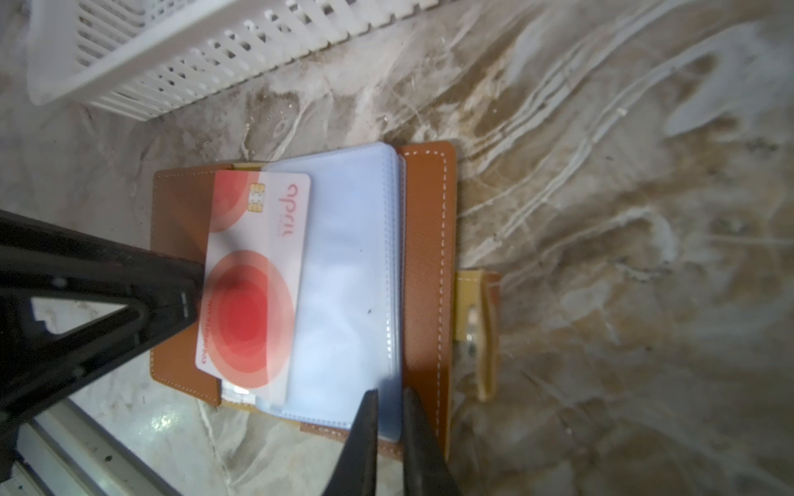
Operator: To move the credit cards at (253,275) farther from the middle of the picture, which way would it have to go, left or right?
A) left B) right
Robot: A
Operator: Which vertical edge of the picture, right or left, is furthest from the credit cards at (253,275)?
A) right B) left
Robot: A
